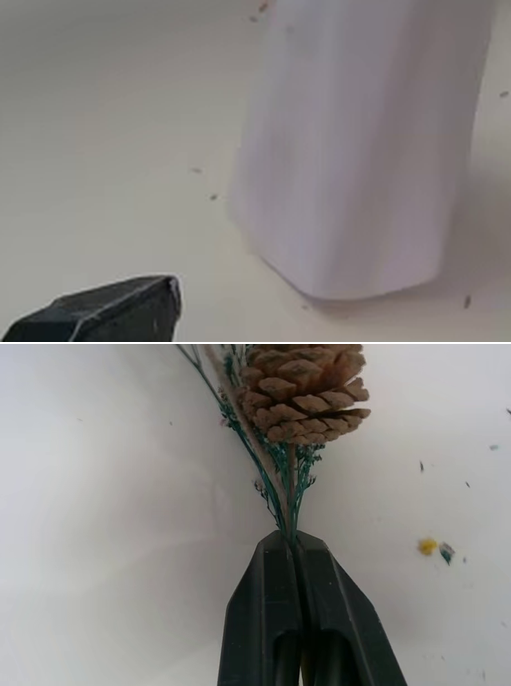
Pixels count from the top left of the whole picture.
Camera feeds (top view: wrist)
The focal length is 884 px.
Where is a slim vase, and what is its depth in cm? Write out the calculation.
Location: (367, 43)
Opposite edges: (271, 20), (482, 69)
Size in pixels = √((482 − 271)² + (69 − 20)²) = 217 px
True size ≈ 5.5 cm
Distance = focal length × true size ÷ size in pixels = 884 × 5.5 ÷ 217 = 22.4 cm
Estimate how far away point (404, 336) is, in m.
0.284
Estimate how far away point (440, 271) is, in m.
0.300
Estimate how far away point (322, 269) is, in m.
0.268
